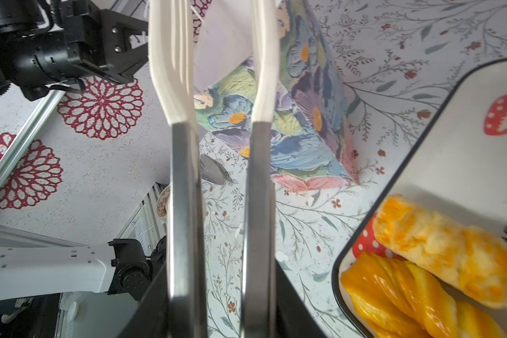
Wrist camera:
Which one's closer to the fingers, the tray near (471, 169) or the golden twisted roll near (400, 299)? Return JSON. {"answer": "golden twisted roll"}
